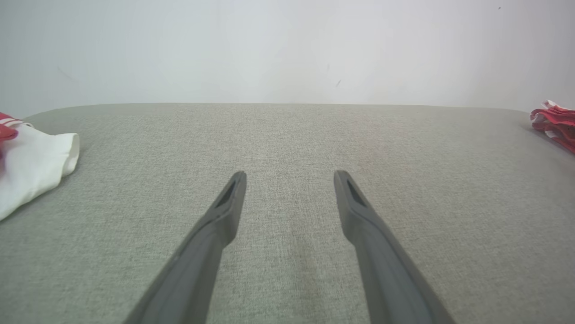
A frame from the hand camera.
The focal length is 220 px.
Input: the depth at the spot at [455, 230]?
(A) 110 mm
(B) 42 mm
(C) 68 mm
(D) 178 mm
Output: (D)
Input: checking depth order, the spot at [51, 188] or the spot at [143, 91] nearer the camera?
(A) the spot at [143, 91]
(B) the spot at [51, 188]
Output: (B)
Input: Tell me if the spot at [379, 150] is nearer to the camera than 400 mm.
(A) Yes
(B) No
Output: (A)
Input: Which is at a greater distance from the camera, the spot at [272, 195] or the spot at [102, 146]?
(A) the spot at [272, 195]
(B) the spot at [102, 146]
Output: (B)
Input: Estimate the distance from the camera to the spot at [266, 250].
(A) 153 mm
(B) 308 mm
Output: (A)
